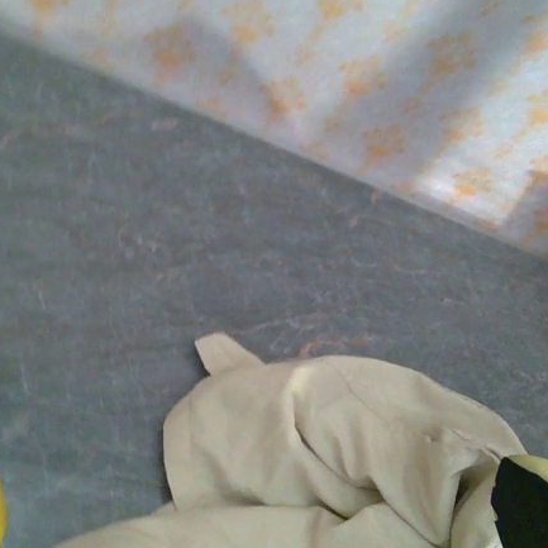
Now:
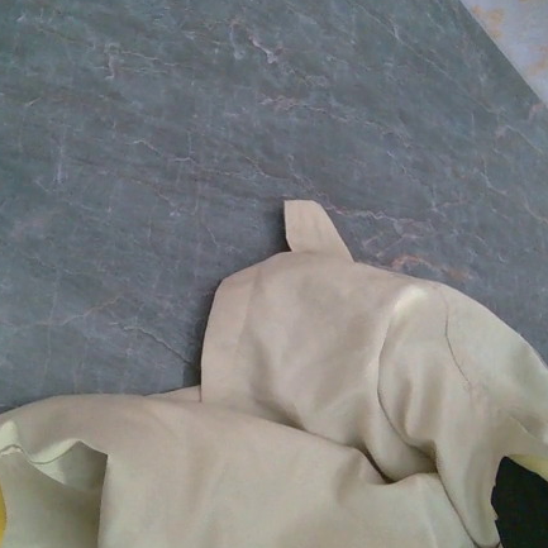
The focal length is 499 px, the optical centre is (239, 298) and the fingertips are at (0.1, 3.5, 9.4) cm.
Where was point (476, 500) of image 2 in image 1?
[420, 510]
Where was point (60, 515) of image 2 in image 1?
out of view
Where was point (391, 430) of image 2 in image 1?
[340, 481]
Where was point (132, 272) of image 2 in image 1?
[97, 435]
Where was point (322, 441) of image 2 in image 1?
[283, 508]
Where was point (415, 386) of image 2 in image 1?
[343, 439]
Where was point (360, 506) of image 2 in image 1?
out of view
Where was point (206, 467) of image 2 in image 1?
out of view
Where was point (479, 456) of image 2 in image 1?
[409, 474]
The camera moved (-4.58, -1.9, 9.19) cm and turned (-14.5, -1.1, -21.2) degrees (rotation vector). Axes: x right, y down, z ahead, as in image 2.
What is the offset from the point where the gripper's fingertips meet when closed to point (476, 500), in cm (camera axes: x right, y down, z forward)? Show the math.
Match in image 1: (420, 510)
Lens distortion: small
Without the rotation = (420, 510) rotated by (14.5, 1.1, 21.2) degrees = (355, 423)
Shift in x = 355 - 476 = -121 px
Pixels from centre = 355 - 239 = 116 px
Depth = (focal length * move right - pixels from centre * move ahead) / shift = (499 * (-4.58) - 116 * 9.19) / (-121) = (-2285.42 - 1066.04) / (-121) = -3351.46 / (-121) = 27.7 cm
Right of the camera: about 13.4 cm
Down from the camera: about 11.4 cm
Offset = (right, down, depth) - fingertips = (13.4, 11.4, 27.7) - (0.1, 3.5, 9.4) = (13.3, 7.9, 18.3) cm
Would the fingertips close on that exact spot? no
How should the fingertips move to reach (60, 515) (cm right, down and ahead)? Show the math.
Match in image 1: out of view, so can't triangulate
Estimated depth: about 19.5 cm
Right of the camera: about -7.1 cm
Down from the camera: about 8.6 cm
Offset = (right, down, depth) - fingertips = (-7.1, 8.6, 19.5) - (0.1, 3.5, 9.4) = (-7.2, 5.1, 10.1) cm
Would the fingertips close on that exact spot? no
